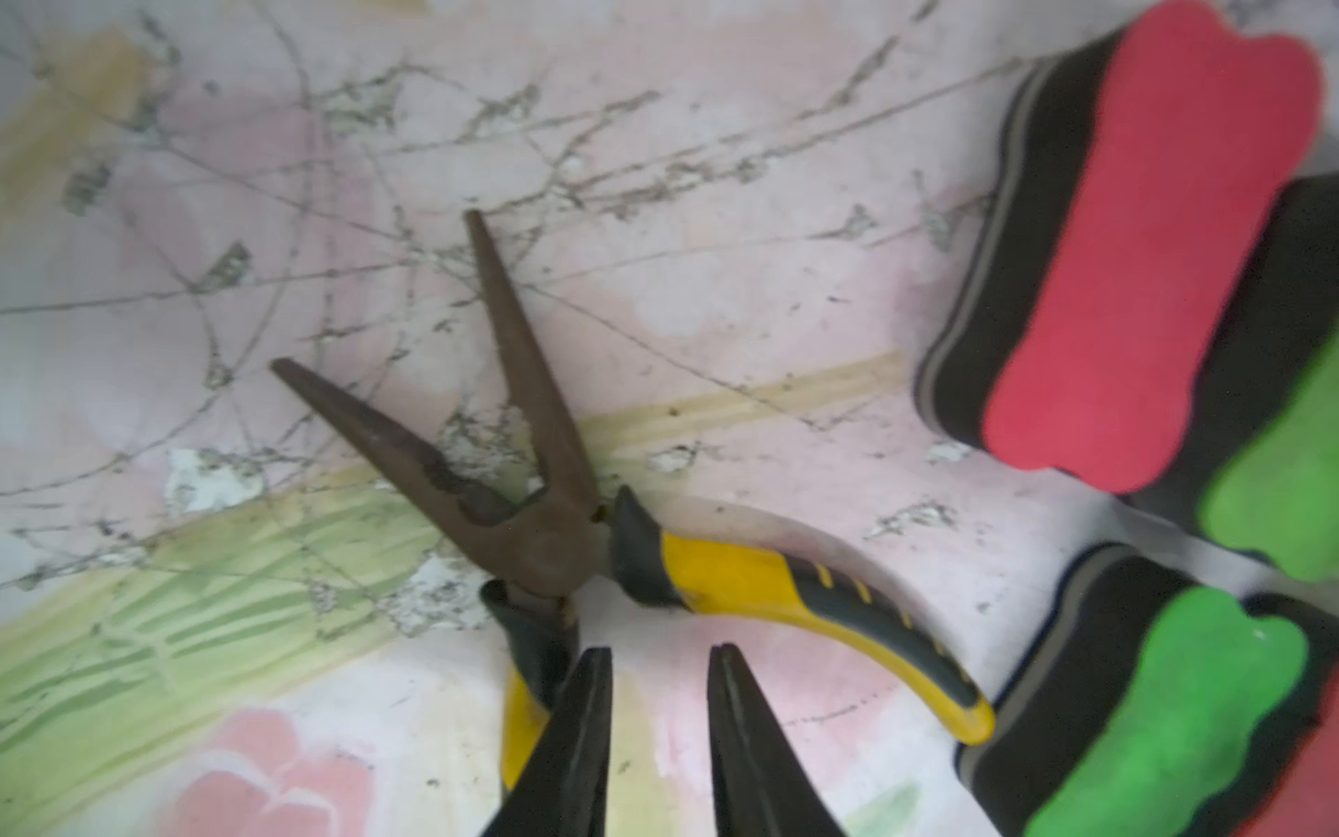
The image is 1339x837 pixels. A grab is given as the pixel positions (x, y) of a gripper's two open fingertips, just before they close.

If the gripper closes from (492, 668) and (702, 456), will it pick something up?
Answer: Yes

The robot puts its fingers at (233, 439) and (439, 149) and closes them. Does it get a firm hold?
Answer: No

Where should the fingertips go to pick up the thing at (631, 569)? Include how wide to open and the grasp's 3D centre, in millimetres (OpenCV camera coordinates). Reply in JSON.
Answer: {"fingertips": [[637, 678], [808, 425]], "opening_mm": 66, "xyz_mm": [13, 31, 102]}

